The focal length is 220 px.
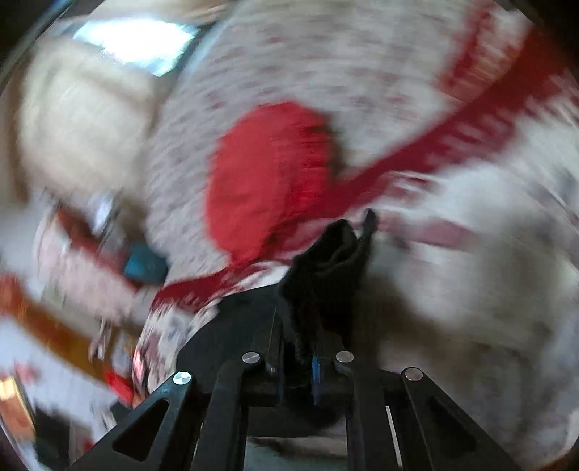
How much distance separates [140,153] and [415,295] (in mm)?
1300

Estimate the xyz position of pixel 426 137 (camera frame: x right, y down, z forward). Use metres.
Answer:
(0.168, -0.149, 0.211)

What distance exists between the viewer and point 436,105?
0.28 m

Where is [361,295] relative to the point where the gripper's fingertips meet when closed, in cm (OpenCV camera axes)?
(6.3, -0.2, 6.6)

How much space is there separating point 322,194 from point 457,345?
0.34 m

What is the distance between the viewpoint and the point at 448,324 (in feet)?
0.39

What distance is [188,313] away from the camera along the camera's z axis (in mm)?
651

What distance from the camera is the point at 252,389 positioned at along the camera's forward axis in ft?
0.21

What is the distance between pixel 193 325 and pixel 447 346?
66.4cm

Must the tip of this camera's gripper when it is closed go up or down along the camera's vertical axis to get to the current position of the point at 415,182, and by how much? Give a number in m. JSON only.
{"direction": "up", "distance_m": 0.111}

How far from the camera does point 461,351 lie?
0.340 ft

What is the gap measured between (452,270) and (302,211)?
0.30 metres

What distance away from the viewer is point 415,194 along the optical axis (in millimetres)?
186

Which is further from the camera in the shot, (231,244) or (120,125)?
(120,125)

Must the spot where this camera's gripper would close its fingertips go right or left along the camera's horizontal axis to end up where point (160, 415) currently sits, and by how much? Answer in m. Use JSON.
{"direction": "left", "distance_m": 0.044}

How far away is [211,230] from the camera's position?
57.6cm

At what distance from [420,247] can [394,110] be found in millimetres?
358

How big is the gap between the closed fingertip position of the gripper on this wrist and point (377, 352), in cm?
8.0

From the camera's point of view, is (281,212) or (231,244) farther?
(231,244)

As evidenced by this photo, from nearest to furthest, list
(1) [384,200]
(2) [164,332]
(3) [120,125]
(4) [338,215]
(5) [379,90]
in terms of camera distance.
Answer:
(1) [384,200] < (4) [338,215] < (5) [379,90] < (2) [164,332] < (3) [120,125]

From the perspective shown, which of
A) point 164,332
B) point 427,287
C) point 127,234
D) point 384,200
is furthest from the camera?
point 127,234

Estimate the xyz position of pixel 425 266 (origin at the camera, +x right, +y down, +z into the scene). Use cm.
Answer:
(10.6, 0.8, 15.5)

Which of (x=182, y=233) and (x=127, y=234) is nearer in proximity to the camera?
(x=182, y=233)

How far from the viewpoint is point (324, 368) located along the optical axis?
0.244 feet

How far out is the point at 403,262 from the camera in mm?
174

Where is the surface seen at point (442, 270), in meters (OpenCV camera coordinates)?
(0.114, 0.010, 0.141)

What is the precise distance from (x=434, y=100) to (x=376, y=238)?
0.34 meters
